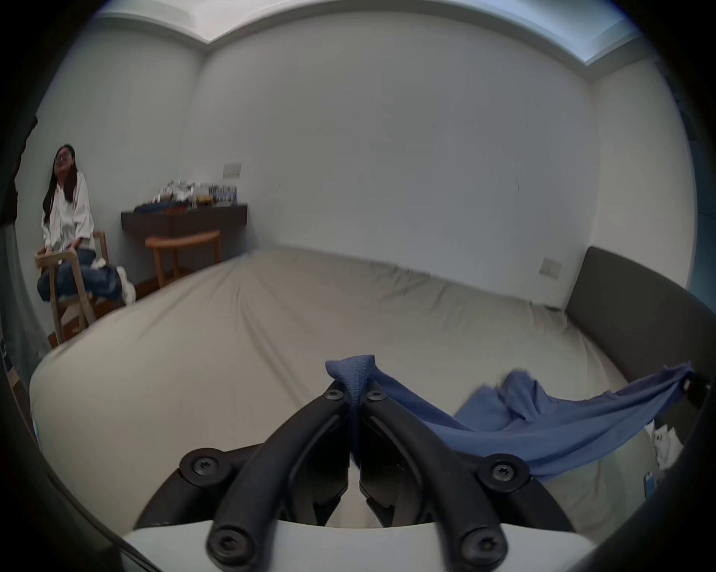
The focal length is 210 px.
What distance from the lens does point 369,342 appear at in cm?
53.6

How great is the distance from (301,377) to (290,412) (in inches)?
3.40

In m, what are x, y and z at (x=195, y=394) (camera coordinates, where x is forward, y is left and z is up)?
(0.279, 0.297, -0.196)

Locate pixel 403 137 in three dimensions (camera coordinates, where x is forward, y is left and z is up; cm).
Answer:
(92.8, -24.0, 79.6)

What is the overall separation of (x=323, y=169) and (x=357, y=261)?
56.4 centimetres

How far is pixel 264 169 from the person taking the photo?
3.738 feet

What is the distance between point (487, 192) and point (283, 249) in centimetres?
120.3

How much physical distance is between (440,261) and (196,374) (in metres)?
1.166

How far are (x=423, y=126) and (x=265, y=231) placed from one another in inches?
45.39

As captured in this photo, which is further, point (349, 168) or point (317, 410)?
point (349, 168)

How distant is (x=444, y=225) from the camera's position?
3.449 feet

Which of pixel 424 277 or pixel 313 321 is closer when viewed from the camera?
pixel 313 321

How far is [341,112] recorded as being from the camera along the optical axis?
931mm

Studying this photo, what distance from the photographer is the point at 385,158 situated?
3.248 ft

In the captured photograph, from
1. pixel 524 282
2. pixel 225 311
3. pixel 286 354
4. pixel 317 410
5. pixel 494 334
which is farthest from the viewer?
pixel 524 282

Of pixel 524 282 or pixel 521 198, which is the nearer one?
pixel 521 198

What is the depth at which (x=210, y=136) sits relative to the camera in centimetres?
110.4

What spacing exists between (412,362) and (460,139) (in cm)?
111.7

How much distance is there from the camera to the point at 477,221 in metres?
1.001

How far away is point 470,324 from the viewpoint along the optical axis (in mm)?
700

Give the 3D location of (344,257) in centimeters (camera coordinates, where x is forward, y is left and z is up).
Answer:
(120.7, 8.1, 17.2)

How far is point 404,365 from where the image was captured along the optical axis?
0.470m

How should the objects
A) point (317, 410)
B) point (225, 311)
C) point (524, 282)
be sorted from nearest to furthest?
1. point (317, 410)
2. point (225, 311)
3. point (524, 282)
